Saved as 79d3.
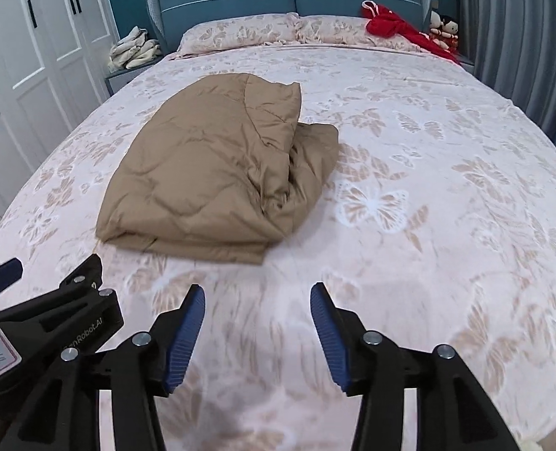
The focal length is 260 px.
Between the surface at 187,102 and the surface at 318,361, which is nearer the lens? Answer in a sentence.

It's the surface at 318,361.

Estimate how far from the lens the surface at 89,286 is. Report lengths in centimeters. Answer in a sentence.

The depth is 10.7 cm.

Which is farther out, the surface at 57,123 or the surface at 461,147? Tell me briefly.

The surface at 57,123, by depth.

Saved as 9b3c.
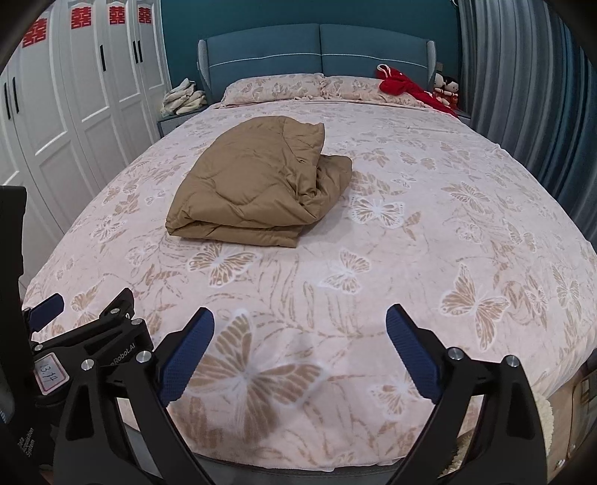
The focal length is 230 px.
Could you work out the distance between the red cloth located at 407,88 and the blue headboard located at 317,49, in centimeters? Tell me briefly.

73.1 cm

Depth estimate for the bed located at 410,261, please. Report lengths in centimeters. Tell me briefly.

Roughly 31.1 cm from the viewpoint.

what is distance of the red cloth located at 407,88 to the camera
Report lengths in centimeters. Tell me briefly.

Depth: 114.4 cm.

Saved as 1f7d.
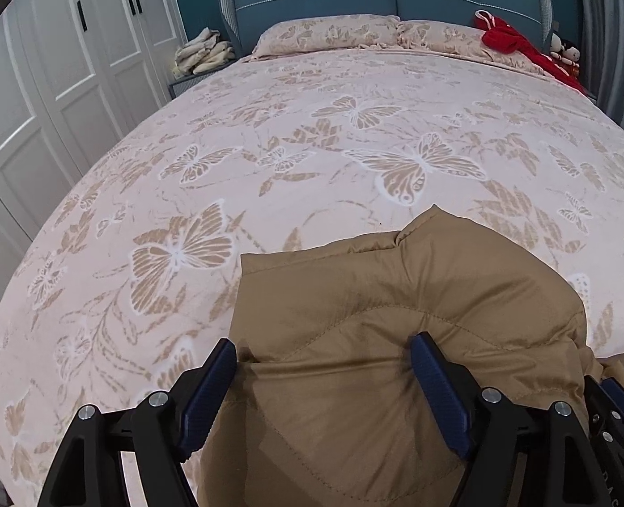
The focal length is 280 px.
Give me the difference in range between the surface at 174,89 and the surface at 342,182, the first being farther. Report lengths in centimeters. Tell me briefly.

Around 111.6 cm, I think.

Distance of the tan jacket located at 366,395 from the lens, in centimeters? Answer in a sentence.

The tan jacket located at 366,395 sits about 9.9 cm away.

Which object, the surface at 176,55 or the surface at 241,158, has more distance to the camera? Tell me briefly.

the surface at 176,55

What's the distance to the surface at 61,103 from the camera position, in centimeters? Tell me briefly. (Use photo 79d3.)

101.1 cm.

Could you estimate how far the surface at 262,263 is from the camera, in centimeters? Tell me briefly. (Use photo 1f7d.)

About 14.1 cm from the camera.

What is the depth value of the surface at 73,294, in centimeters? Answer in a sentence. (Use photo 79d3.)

The camera is 9.6 cm from the surface at 73,294.

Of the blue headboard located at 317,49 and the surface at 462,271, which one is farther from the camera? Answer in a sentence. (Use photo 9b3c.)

The blue headboard located at 317,49 is the more distant one.

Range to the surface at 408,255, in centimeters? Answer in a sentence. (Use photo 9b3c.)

The camera is 32.0 cm from the surface at 408,255.

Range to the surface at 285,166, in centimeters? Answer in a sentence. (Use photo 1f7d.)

It's roughly 32.1 cm from the lens.

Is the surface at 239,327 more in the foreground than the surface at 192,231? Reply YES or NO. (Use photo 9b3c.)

YES

